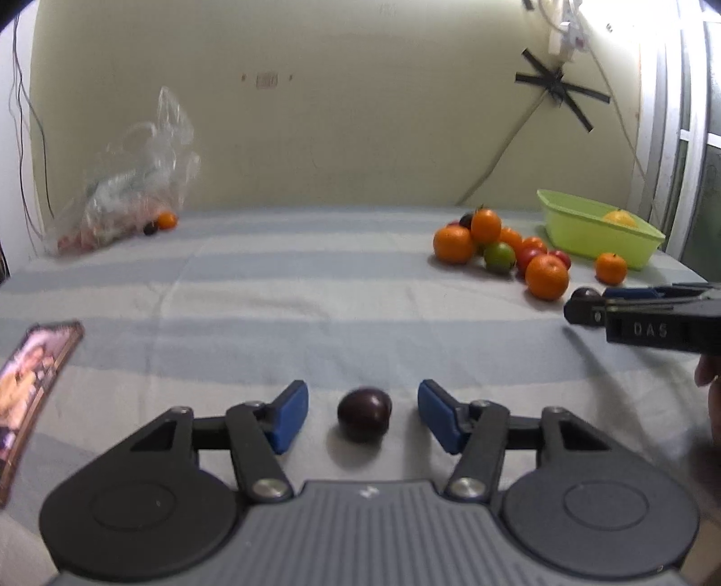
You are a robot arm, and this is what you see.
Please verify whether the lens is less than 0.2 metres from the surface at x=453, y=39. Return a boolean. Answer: False
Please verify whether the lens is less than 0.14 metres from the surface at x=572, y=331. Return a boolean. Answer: False
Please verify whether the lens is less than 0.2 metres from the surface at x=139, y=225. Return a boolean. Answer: False
